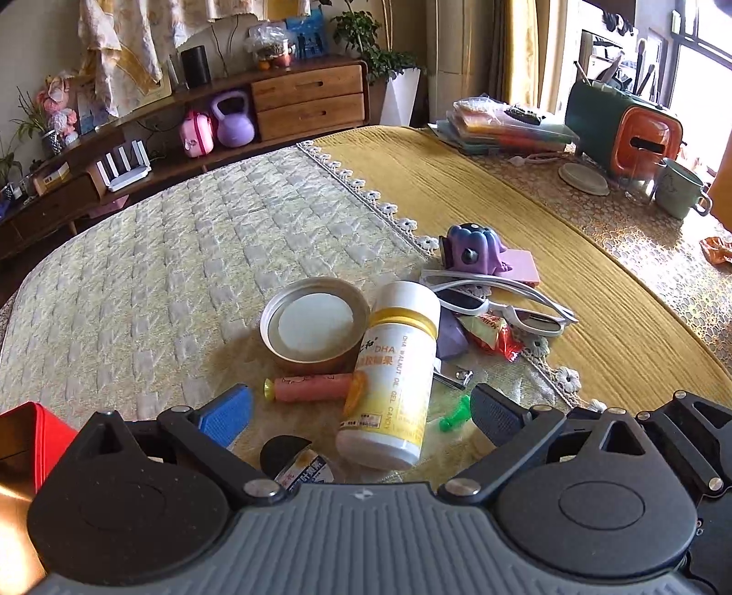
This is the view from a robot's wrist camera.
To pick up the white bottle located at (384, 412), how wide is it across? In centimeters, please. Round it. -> 4 cm
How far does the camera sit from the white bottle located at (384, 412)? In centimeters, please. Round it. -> 16 cm
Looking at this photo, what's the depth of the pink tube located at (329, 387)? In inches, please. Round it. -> 8 in
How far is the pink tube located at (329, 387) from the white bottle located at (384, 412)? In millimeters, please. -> 54 mm
